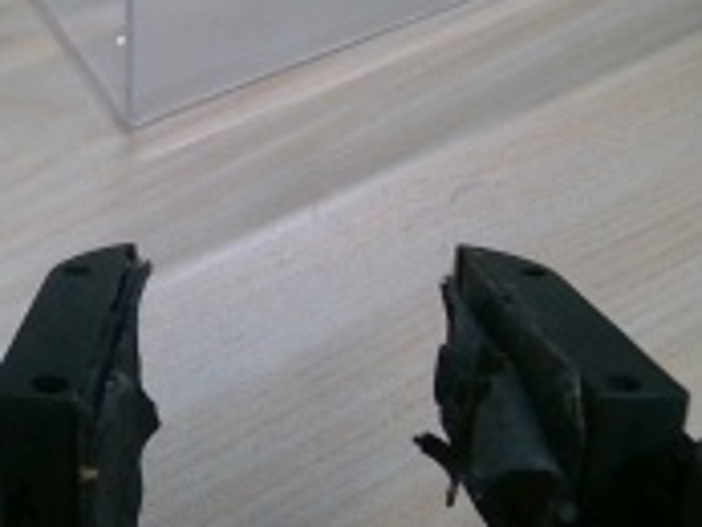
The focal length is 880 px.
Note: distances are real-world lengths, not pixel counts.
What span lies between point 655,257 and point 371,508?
8.4 cm

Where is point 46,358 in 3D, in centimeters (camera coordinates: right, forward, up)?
(-2.8, 7.7, -0.9)

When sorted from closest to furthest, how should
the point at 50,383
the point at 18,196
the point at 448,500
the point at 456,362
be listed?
the point at 50,383, the point at 456,362, the point at 448,500, the point at 18,196

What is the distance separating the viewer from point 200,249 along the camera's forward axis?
0.546 feet

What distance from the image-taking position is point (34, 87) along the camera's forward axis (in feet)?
0.589

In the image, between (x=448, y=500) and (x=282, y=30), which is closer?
(x=448, y=500)

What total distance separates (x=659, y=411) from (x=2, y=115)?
0.471 feet

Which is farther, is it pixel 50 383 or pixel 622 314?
pixel 622 314

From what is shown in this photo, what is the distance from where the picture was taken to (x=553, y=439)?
0.083m

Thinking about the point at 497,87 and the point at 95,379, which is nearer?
the point at 95,379

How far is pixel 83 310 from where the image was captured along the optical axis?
8.7 centimetres

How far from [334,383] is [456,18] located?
10.3 cm

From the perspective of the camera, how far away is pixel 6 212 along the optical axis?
0.529 feet

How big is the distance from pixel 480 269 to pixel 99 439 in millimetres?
48

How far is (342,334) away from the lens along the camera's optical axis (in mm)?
163

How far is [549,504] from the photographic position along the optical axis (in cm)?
8.2

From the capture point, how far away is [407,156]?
191 millimetres

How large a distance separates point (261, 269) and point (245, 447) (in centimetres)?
3.6

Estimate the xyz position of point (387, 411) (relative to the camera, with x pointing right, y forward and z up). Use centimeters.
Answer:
(0.6, 15.7, -2.6)

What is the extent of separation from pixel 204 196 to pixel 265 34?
35 mm

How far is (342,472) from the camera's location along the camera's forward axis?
0.488 ft

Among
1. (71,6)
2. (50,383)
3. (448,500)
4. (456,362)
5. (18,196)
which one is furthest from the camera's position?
(71,6)

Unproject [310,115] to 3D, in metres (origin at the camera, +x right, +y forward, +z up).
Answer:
(-0.009, 0.191, 0.032)
